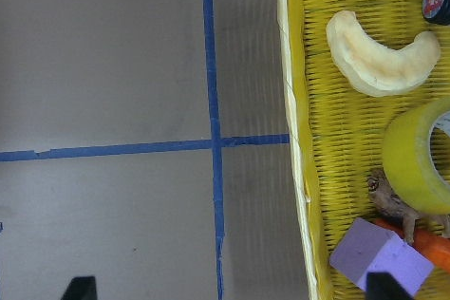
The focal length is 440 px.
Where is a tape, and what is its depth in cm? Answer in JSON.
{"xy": [407, 164], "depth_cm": 40.4}
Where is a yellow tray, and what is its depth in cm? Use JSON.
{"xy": [300, 134], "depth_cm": 40.5}
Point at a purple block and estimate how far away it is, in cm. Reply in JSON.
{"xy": [381, 254], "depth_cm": 40.5}
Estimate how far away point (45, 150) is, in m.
0.46
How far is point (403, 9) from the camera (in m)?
0.45
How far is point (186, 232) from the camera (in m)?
0.47
